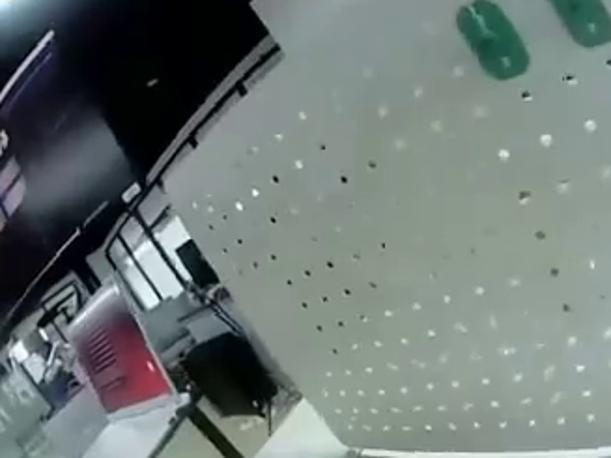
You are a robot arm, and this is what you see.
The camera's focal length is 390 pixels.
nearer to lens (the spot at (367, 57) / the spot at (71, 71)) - The spot at (367, 57)
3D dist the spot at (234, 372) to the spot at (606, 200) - 8.4 ft
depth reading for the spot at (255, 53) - 12.2 ft
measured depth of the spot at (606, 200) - 0.5 ft
